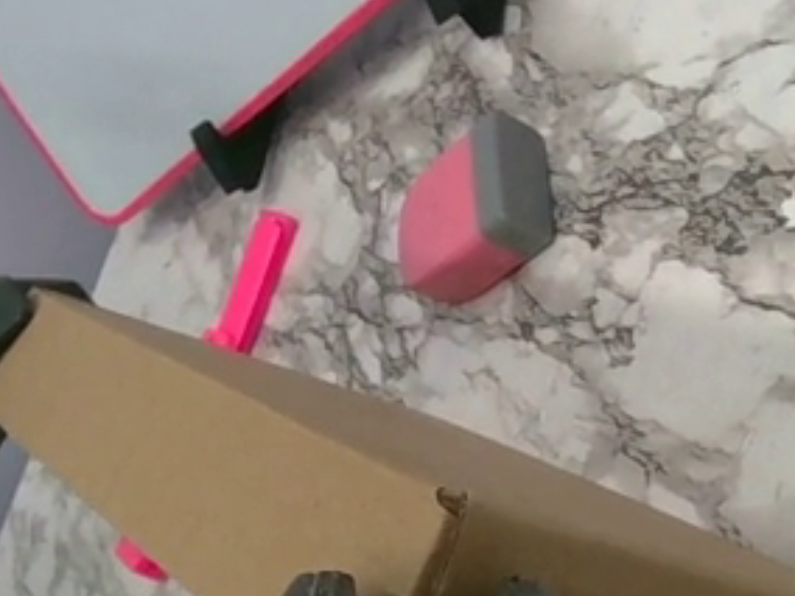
[request] How about the pink eraser at (477, 216), does it exceed 14 centimetres across?
[reply] no
[request] distance camera the pink eraser at (477, 216)
[centimetres] Round it.
[reply] 35
[request] Which of the cardboard at (270, 477) and the pink marker at (270, 225) is at the greater distance from the camera?
[reply] pink marker
